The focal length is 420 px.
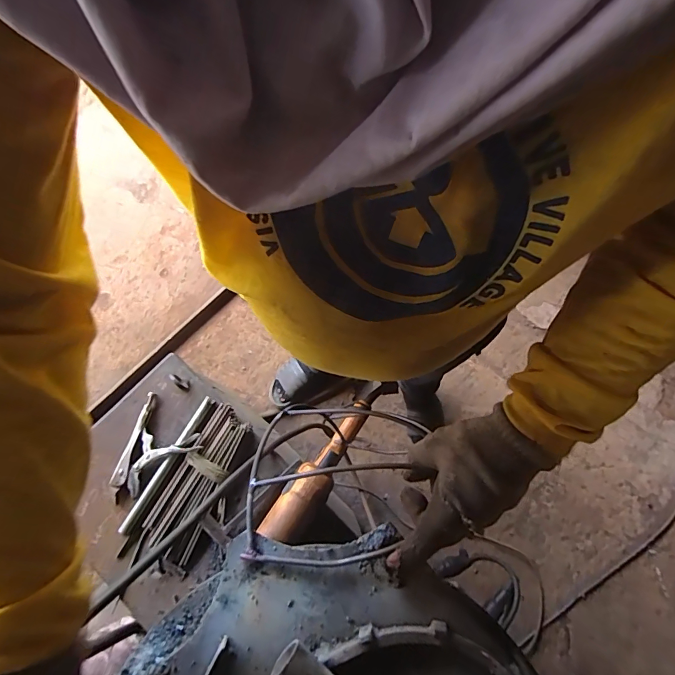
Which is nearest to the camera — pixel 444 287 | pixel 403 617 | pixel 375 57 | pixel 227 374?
pixel 375 57

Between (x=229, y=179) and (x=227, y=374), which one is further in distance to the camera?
(x=227, y=374)

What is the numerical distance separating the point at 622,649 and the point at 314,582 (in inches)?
44.68

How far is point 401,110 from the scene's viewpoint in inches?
5.80

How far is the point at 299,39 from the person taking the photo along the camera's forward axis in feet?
0.476

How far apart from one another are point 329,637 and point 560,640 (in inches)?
41.46

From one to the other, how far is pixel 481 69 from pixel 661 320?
0.818ft

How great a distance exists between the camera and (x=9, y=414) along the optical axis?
0.214 m

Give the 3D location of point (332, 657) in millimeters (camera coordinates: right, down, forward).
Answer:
(-4, 265, 349)

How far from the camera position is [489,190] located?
0.185 meters

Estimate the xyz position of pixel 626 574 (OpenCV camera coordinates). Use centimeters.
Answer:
(75.8, 62.2, 110.6)

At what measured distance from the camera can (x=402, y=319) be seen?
0.898ft

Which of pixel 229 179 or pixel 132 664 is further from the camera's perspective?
pixel 132 664

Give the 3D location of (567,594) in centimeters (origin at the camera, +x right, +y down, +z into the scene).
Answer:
(59.5, 66.3, 109.1)

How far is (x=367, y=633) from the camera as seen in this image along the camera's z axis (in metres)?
0.349

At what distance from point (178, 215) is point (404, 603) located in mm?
1419

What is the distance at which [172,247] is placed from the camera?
143.2 cm

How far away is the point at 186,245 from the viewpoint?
4.715 ft

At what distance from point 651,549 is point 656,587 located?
0.091 m

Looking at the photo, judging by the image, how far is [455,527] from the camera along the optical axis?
352 mm

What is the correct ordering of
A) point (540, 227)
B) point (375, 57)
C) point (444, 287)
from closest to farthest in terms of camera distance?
1. point (375, 57)
2. point (540, 227)
3. point (444, 287)

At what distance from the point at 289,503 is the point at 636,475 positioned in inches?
41.72

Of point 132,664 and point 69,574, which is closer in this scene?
point 69,574
